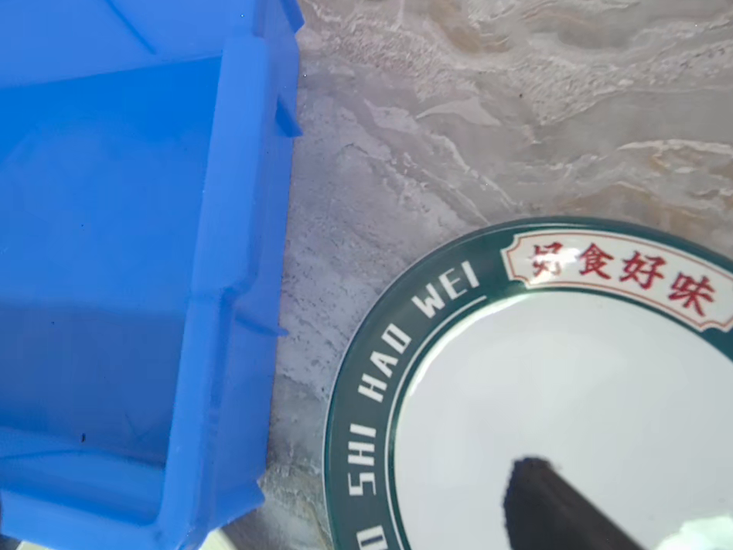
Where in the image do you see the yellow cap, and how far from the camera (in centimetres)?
No yellow cap in view, so I can't say.
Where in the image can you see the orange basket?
I don't see any orange basket in this image.
